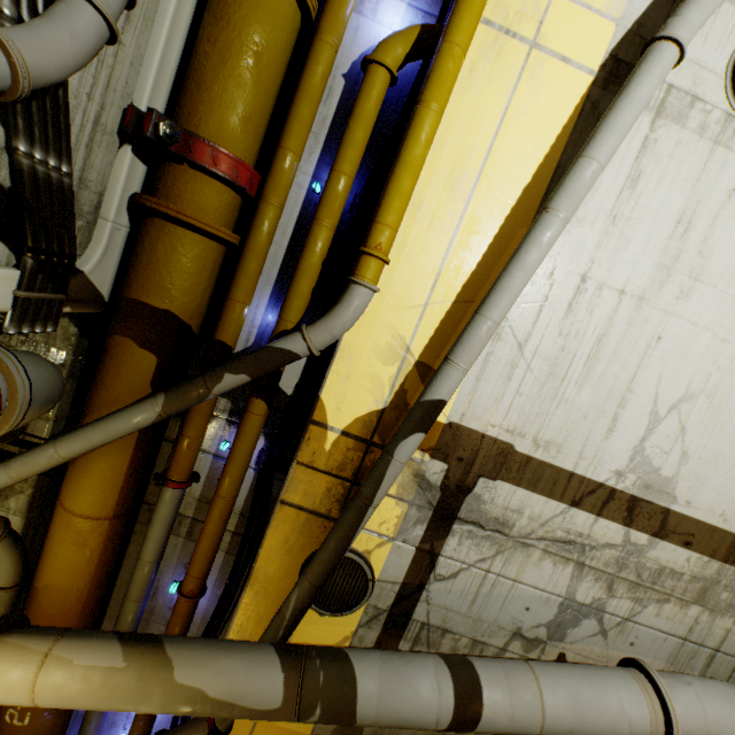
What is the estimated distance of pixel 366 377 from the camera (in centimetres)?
375

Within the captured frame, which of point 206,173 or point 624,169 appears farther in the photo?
point 624,169

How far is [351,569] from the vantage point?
3.99 metres

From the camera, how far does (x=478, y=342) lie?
10.5 feet

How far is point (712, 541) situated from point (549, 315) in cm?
325

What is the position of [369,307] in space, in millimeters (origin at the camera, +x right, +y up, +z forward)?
(17, 598, 3645)

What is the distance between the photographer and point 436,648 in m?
4.23

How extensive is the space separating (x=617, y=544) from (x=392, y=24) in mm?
6011

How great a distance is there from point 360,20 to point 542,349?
379cm

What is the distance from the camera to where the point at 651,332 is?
12.4 ft

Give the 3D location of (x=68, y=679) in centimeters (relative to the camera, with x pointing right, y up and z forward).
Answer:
(-228, -238, 280)

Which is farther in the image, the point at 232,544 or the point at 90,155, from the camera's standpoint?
the point at 232,544

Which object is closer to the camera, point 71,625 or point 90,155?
point 90,155

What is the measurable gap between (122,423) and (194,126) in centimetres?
266

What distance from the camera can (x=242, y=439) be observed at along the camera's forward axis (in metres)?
3.83

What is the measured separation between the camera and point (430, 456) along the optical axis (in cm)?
389

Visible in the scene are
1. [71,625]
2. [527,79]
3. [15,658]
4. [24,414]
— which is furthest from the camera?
[71,625]

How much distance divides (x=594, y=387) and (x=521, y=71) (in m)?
3.12

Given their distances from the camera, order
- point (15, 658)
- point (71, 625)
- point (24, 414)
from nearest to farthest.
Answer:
point (24, 414)
point (15, 658)
point (71, 625)

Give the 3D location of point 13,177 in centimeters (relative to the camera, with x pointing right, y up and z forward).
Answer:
(-228, 122, 237)

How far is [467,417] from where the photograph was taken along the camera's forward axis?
384 centimetres

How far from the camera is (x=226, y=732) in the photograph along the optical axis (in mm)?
3861

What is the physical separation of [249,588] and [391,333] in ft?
10.5
